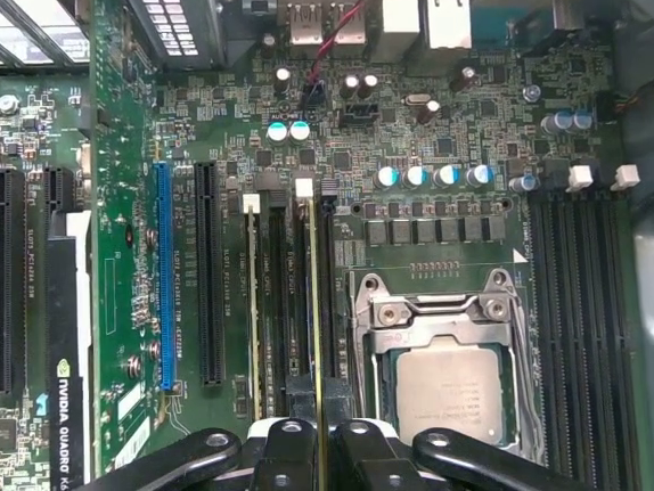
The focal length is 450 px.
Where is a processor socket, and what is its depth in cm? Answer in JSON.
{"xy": [454, 366], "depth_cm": 18.5}
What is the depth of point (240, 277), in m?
0.190
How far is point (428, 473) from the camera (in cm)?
10.0
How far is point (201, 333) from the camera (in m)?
0.183
